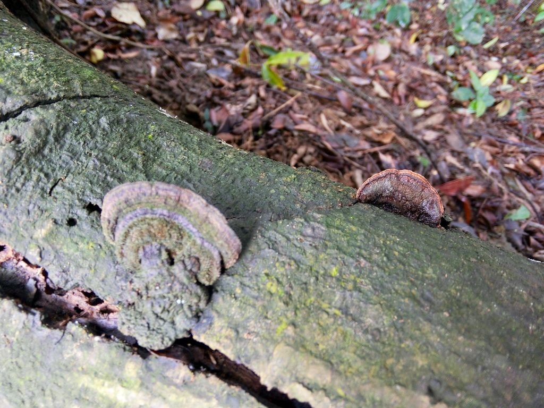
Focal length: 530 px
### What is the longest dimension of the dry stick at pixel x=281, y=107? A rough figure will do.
Around 5 cm.

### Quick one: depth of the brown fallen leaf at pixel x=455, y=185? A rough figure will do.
Around 54 cm.

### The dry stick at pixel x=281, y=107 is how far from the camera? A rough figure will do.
Around 59 cm.

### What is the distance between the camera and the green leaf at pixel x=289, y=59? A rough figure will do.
Around 63 cm.

